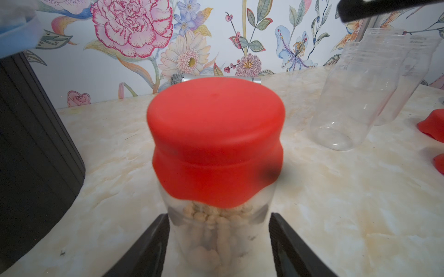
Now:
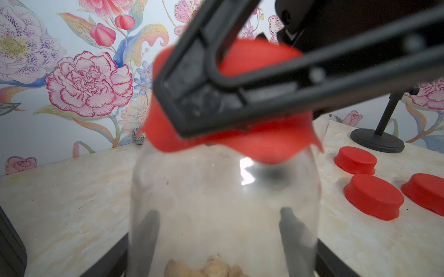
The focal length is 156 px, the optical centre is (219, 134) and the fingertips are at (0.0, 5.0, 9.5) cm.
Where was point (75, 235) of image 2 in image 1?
[122, 159]
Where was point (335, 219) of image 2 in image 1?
[419, 190]
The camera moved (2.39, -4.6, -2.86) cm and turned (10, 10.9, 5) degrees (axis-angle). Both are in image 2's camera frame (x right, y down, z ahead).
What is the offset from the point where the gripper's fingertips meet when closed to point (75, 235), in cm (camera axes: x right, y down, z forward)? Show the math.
Match in image 1: (122, 159)
Lens distortion: small, but non-square pixels can throw off triangulation
Depth by eye ≈ 21.4 cm
Right of the camera ≈ -20.0 cm
Down from the camera ≈ 13.1 cm
From the fingertips = (right, down, depth) − fingertips = (-20.0, 13.1, 21.4) − (0.0, 5.0, 9.5) = (-20.0, 8.1, 11.9) cm
Between the fingers? no
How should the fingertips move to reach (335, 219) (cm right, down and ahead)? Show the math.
Match in image 1: (419, 190)
Lens distortion: small
With the camera's turn undone = (419, 190) rotated by (-10, -10.9, -5) degrees = (369, 194)
Disparity in x = 369 − 335 = 34 px
Pixels from centre = 369 − 219 = 150 px
Depth = (focal length × move right − pixels from centre × move ahead) / disparity = (156 × 2.39 − 150 × (-2.86)) / 34 = (372.84 − (-429)) / 34 = 801.84 / 34 = 23.6 cm
Right of the camera ≈ 17.6 cm
Down from the camera ≈ 12.0 cm
From the fingertips = (right, down, depth) − fingertips = (17.6, 12.0, 23.6) − (0.0, 5.0, 9.5) = (17.6, 7.0, 14.1) cm
Between the fingers? no
